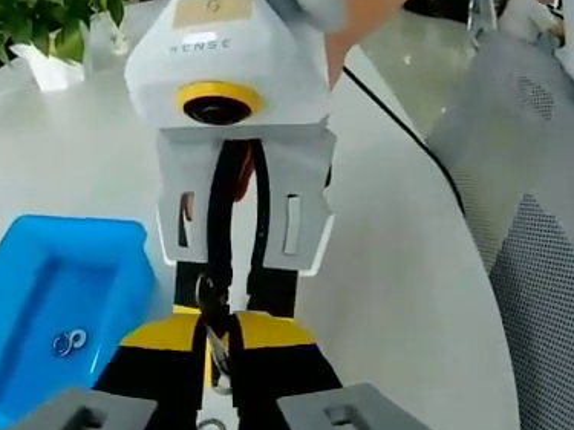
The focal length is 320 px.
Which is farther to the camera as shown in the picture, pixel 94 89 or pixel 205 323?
pixel 94 89

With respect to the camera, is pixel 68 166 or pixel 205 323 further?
pixel 68 166

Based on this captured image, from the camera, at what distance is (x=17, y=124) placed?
407 millimetres

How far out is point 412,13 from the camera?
4.297 meters

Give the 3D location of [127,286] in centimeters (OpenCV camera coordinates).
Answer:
(-9.5, 4.7, 18.0)

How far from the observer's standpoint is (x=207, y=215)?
0.146 m

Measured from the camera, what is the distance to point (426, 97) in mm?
2320

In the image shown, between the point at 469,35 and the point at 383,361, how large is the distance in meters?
5.283

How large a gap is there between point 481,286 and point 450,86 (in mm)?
2878

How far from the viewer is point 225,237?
0.499ft

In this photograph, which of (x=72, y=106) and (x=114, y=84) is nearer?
(x=72, y=106)

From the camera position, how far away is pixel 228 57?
8.2 centimetres

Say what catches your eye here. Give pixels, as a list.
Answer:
- thin metal tweezers (211, 329)

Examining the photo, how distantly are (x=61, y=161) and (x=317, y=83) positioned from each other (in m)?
0.365

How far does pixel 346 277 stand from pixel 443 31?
195.90 inches

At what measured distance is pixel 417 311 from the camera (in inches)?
8.46

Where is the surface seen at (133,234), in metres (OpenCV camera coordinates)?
(-0.099, 0.015, 0.196)

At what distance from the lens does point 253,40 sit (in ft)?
0.265
